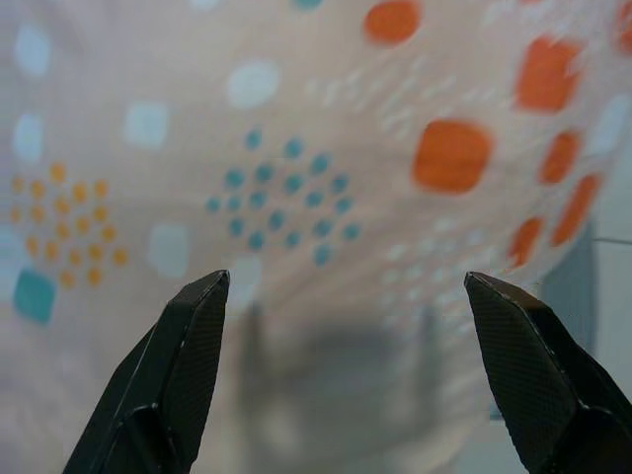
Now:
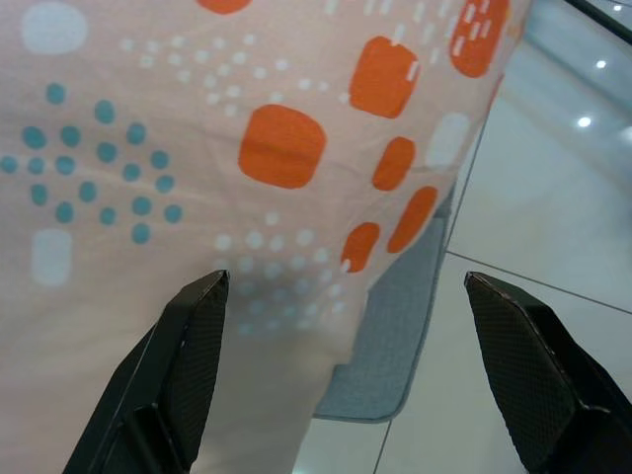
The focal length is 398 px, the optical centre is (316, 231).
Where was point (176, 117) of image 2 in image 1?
[352, 144]
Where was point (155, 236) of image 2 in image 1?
[334, 254]
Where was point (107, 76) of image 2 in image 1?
[293, 117]
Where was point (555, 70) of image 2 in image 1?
out of view
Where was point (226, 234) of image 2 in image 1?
[400, 248]
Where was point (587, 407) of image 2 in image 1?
on the gripper
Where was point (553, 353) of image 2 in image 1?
on the gripper
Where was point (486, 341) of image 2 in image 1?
on the gripper
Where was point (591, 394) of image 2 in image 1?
on the gripper
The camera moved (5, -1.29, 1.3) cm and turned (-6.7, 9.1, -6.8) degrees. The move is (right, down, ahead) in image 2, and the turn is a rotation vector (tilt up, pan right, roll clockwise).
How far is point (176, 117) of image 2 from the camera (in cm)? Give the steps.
Match in image 1: (352, 144)
Lens distortion: small
With the camera's turn undone = (352, 144) rotated by (6.7, -9.1, 6.8) degrees = (302, 95)
Disparity in x = 302 - 176 = 126 px
Pixels from centre = 302 - 316 = -14 px
Depth = (focal length * move right - pixels from centre * move ahead) / disparity = (398 * 5 - (-14) * 1.3) / 126 = (1990 - (-18.2)) / 126 = 2008.2 / 126 = 15.9 cm
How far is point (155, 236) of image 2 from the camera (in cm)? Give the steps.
Match in image 1: (334, 254)
Lens distortion: small
With the camera's turn undone = (334, 254) rotated by (6.7, -9.1, 6.8) degrees = (271, 206)
Disparity in x = 271 - 155 = 116 px
Pixels from centre = 271 - 316 = -45 px
Depth = (focal length * move right - pixels from centre * move ahead) / disparity = (398 * 5 - (-45) * 1.3) / 116 = (1990 - (-58.5)) / 116 = 2048.5 / 116 = 17.7 cm
